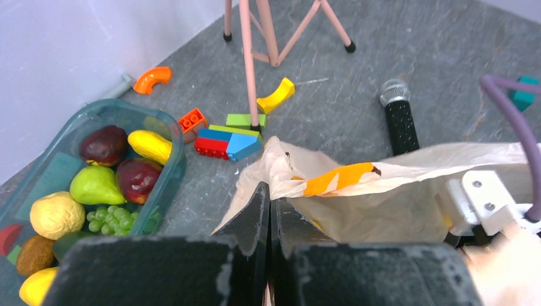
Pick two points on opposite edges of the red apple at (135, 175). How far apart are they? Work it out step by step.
Physical size ~ 6.8 cm
Edge pixels: (125, 197), (144, 159)
Size in pixels = sqrt((144 - 125)**2 + (197 - 159)**2) = 42 px
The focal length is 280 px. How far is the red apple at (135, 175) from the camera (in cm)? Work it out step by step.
Distance from the camera = focal length * physical size / size in pixels = 280 * 6.8 / 42 = 45.3 cm
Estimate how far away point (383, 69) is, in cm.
53.0
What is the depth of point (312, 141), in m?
0.491
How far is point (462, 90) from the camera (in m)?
0.484
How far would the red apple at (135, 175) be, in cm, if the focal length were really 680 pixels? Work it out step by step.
Distance from the camera = focal length * physical size / size in pixels = 680 * 6.8 / 42 = 110.1 cm
